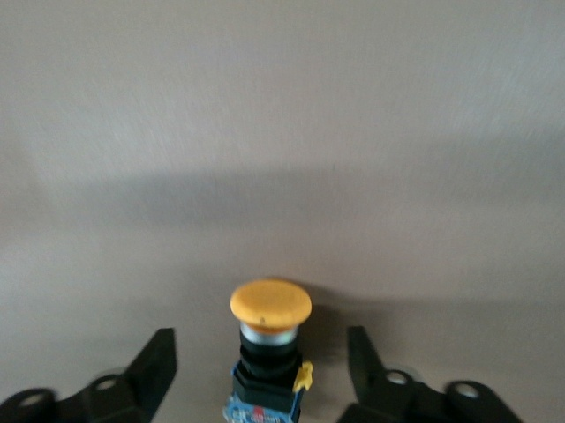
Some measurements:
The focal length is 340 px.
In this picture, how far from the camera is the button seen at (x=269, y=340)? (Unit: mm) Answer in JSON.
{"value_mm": 149}
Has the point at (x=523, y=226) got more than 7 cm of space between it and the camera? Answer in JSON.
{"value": true}
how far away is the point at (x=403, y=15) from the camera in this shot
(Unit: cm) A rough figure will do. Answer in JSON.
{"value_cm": 13}
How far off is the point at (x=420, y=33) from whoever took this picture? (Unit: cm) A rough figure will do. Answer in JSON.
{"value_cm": 14}
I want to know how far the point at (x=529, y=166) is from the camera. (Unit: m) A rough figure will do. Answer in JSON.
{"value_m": 0.14}
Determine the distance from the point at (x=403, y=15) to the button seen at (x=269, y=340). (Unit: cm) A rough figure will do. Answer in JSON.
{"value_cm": 15}
